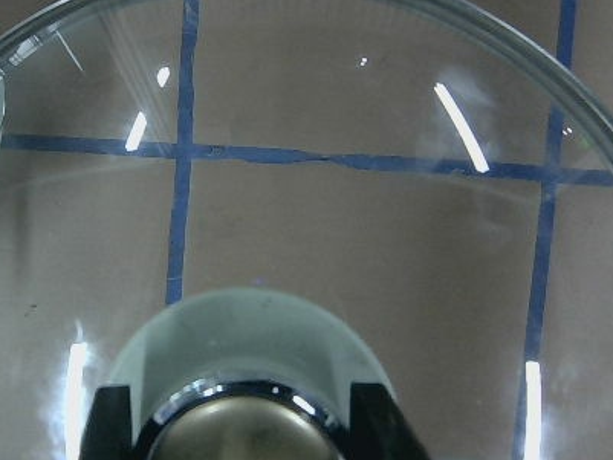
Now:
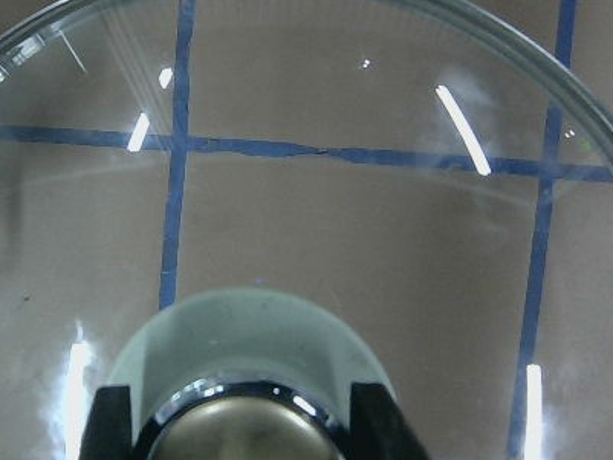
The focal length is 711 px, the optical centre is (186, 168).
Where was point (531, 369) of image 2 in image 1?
[530, 369]
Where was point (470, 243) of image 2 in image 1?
[473, 248]
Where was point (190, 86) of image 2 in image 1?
[194, 93]
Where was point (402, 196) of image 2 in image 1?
[406, 201]
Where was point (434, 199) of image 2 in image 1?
[438, 204]
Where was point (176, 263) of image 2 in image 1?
[182, 269]
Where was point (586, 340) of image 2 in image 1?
[590, 343]
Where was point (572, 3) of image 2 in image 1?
[572, 9]
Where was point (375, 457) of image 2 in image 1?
on the gripper
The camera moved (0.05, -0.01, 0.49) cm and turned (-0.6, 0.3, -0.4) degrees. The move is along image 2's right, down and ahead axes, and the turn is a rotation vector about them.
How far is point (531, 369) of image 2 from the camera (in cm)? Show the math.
Same point in image 1: (530, 369)
Lens distortion: small
With the camera's turn undone = (530, 369) rotated by (0.6, -0.3, 0.4) degrees = (523, 363)
Parallax in x = 523 - 531 = -8 px, too small to triangulate
Estimated depth ≈ 45.5 cm
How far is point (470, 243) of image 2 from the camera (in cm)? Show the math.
Same point in image 1: (473, 248)
Lens distortion: small
With the camera's turn undone = (473, 248) rotated by (0.6, -0.3, 0.4) degrees = (468, 242)
Parallax in x = 468 - 470 = -2 px, too small to triangulate
Estimated depth ≈ 45.1 cm
